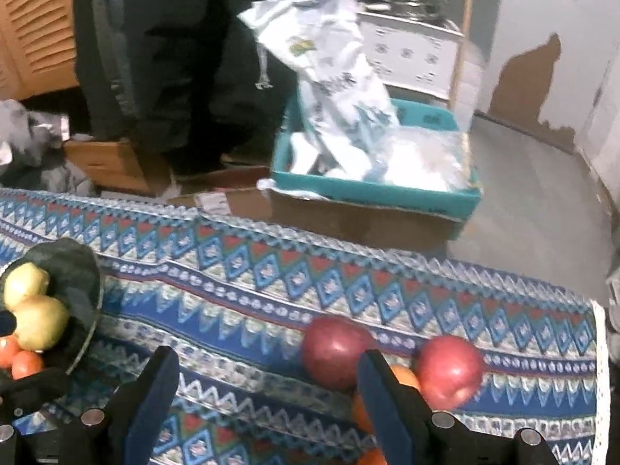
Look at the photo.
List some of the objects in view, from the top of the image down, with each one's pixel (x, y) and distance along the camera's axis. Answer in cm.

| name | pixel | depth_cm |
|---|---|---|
| white plastic bag | [416, 157] | 47.5 |
| teal plastic bin | [459, 206] | 45.6 |
| cardboard box | [383, 227] | 53.4 |
| yellow pear | [27, 280] | 35.0 |
| yellow pear | [42, 321] | 30.7 |
| red apple | [332, 347] | 26.1 |
| red apple | [449, 370] | 24.3 |
| small orange fruit | [406, 376] | 25.0 |

